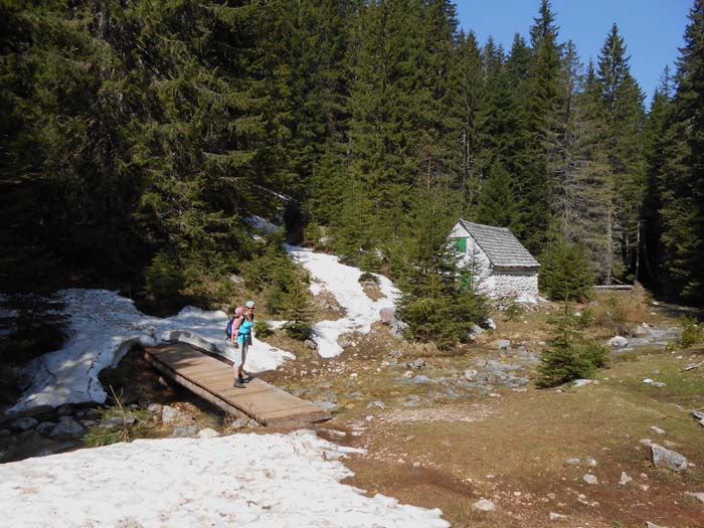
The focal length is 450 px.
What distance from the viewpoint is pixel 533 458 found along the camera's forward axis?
20.4 ft

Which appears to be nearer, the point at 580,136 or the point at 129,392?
the point at 129,392

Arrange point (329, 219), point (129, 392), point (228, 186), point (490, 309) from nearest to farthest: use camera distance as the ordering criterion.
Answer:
point (129, 392), point (228, 186), point (490, 309), point (329, 219)

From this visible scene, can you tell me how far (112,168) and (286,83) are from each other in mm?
15525

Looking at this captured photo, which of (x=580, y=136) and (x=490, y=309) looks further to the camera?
(x=580, y=136)

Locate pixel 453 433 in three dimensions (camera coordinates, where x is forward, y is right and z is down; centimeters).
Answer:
(741, 166, 279)

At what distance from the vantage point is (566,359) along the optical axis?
11.1 metres

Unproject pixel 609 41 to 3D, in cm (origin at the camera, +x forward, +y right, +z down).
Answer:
(4944, 2822, -2432)

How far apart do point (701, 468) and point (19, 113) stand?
14197 millimetres

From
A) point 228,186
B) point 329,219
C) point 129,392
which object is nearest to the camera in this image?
point 129,392

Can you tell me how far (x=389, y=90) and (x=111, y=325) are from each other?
97.0 feet

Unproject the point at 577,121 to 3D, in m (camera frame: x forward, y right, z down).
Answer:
(37.97, 18.97, -12.00)

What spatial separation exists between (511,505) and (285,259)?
634 inches

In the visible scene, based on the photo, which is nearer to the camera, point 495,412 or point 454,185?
point 495,412

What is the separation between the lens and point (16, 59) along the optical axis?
13.0 metres

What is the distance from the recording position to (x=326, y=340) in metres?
16.8

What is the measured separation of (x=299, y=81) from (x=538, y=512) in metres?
35.2

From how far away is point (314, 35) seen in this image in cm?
3788

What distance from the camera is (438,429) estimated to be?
25.2ft

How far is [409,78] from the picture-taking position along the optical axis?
3819cm

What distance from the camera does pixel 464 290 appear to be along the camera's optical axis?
20.2m

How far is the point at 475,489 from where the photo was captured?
5469 mm

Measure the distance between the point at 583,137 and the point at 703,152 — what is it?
1125 cm
